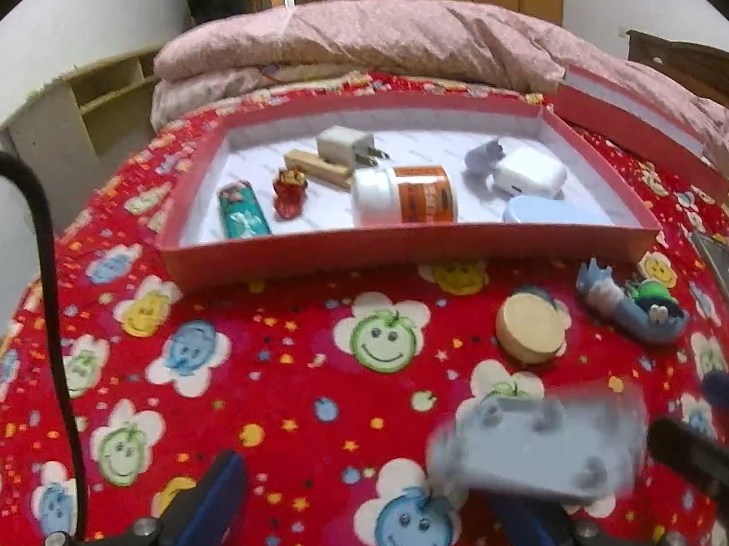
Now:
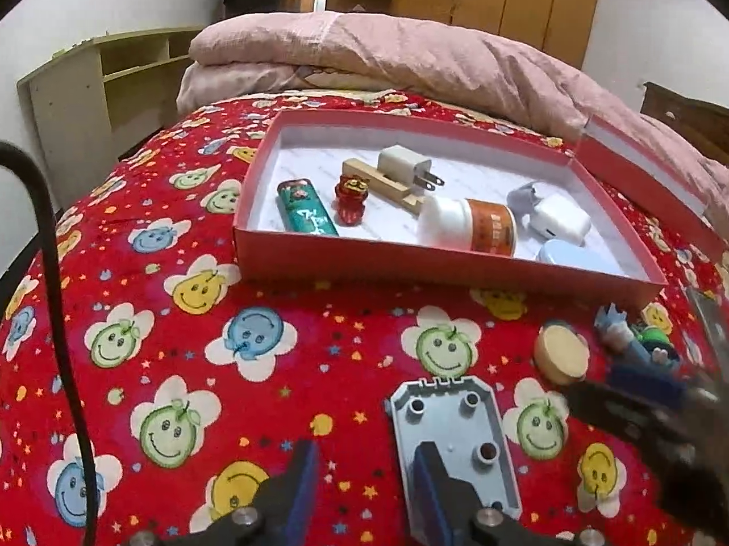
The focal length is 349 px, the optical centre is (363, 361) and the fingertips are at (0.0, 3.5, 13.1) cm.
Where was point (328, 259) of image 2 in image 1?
[254, 260]
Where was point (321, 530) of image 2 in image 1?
[253, 544]
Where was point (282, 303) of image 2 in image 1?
[218, 313]
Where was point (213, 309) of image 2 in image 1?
[157, 330]
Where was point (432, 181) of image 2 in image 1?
[376, 156]
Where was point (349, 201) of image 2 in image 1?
[288, 195]
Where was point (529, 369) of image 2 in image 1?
[490, 350]
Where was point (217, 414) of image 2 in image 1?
[160, 432]
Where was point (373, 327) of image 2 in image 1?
[305, 325]
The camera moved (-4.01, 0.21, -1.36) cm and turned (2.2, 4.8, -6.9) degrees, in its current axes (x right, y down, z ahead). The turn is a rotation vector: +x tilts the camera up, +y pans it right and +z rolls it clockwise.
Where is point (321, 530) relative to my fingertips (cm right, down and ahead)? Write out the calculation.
Match in image 1: (253, 544)
Lens distortion: too large to triangulate
Depth by eye: about 11.4 cm
Right of the camera: about -1.5 cm
Down from the camera: about 6.1 cm
Offset = (right, down, depth) - fingertips = (-1.5, 6.1, 11.4) - (0.0, 3.5, 13.1) = (-1.5, 2.6, -1.7) cm
If I closed now, would that point be between the fingertips? no
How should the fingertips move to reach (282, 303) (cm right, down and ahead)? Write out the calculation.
Match in image 1: (218, 313)
Lens distortion: too large to triangulate
Depth by eye: about 16.2 cm
Right of the camera: about -3.9 cm
Down from the camera: about -2.8 cm
Offset = (right, down, depth) - fingertips = (-3.9, -2.8, 16.2) - (0.0, 3.5, 13.1) = (-3.9, -6.3, 3.1) cm
If I closed now, would that point be between the fingertips? no
